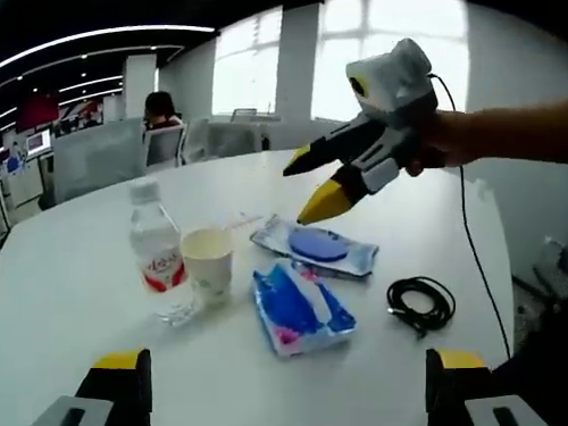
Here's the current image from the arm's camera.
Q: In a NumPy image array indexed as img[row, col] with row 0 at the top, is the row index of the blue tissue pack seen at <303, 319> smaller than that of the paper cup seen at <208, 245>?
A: No.
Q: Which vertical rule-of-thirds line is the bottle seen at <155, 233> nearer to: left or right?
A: Left.
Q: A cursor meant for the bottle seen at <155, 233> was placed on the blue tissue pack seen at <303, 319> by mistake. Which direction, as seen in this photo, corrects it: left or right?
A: Left.
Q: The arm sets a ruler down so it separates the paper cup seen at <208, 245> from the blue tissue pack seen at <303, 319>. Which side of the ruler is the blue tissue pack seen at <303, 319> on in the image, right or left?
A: Right.
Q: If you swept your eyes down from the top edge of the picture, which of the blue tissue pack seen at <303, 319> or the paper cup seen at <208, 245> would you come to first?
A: The paper cup.
